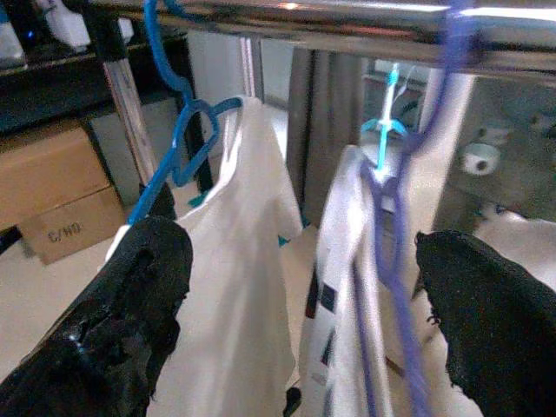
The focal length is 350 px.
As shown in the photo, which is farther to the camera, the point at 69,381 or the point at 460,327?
the point at 460,327

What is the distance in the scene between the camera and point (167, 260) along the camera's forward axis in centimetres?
8.2

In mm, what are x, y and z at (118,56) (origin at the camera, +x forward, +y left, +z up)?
(313, 145, 136)

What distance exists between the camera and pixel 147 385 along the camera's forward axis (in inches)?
2.72

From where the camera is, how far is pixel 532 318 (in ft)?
0.211

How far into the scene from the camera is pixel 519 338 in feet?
0.214

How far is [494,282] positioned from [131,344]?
0.243ft

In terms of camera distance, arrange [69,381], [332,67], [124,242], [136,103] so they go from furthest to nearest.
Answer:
[332,67], [136,103], [124,242], [69,381]

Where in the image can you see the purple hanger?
(391, 218)

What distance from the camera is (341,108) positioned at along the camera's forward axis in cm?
105.3

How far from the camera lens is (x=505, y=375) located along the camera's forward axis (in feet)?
0.223

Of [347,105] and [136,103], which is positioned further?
[347,105]

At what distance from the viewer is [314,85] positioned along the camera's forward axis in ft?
3.446

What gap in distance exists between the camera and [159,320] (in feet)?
0.248

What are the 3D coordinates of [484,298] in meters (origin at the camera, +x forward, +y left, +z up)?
(0.075, -0.044, -0.020)

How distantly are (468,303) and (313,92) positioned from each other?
1.064 m

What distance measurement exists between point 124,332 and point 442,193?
65.1 cm

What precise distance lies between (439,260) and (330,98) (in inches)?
39.99
